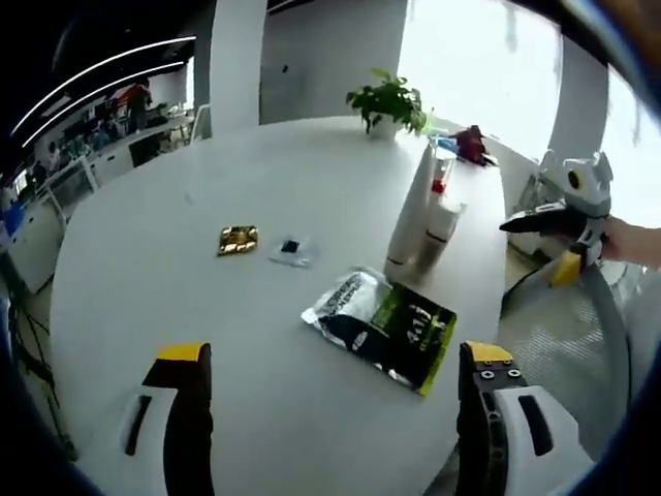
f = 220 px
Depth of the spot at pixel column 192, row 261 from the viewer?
It's roughly 0.27 meters from the lens.

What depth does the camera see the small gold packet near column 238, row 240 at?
That's 0.32 meters.

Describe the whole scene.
A wide-angle view shows a white table in a bright room, with a few small packets, a larger shiny pouch, upright pale items and a leafy plant on it. Black, white and yellow gripper jaws frame the bottom of the view, and a hand holds a similar device at the right. Large bright windows and a busy work area are visible in the background.

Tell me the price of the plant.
Can't tell from the photo.

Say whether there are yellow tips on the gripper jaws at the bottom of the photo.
Yes, the gripper jaws have yellow tips.

